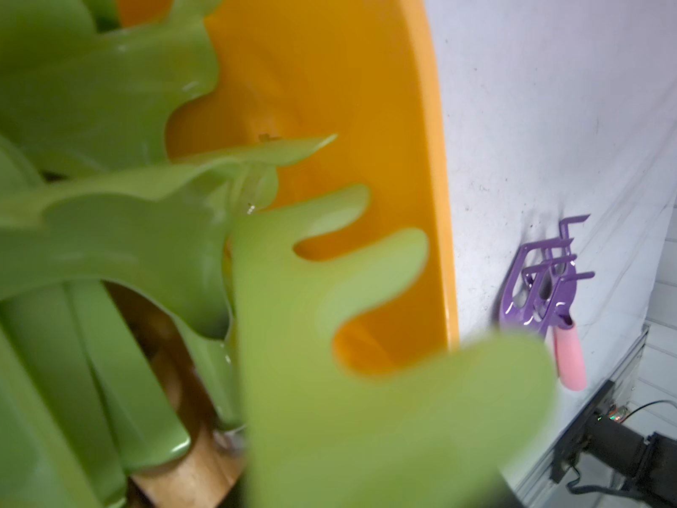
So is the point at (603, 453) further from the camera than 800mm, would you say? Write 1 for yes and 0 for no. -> 0
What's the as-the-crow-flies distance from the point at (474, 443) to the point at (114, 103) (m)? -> 0.118m.
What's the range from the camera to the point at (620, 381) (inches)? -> 19.9in.
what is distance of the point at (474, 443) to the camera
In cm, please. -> 6.2cm.
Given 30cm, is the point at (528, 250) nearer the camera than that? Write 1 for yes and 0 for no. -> 1
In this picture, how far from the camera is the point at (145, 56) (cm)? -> 7.9cm.
